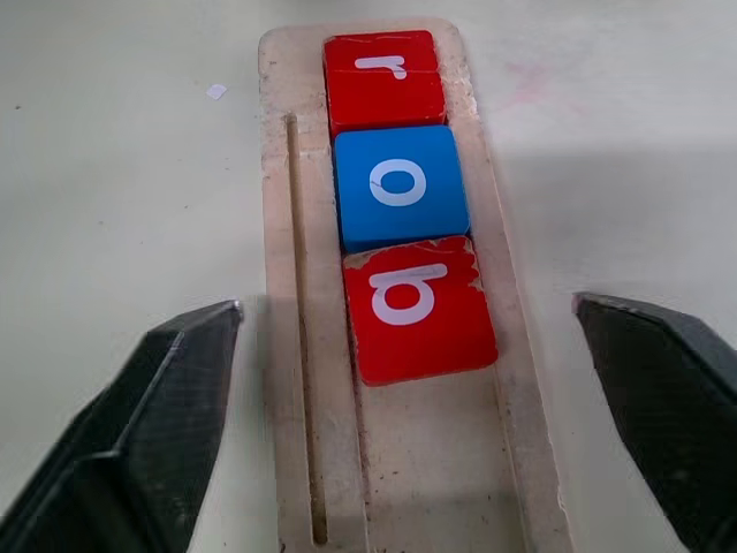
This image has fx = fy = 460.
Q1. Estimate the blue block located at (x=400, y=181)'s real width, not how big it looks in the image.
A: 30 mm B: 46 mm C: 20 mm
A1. A

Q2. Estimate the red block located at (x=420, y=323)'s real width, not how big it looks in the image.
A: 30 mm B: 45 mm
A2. A

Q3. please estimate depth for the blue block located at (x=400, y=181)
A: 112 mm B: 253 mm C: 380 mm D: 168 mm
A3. A

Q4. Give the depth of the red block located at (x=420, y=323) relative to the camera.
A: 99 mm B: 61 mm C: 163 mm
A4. A

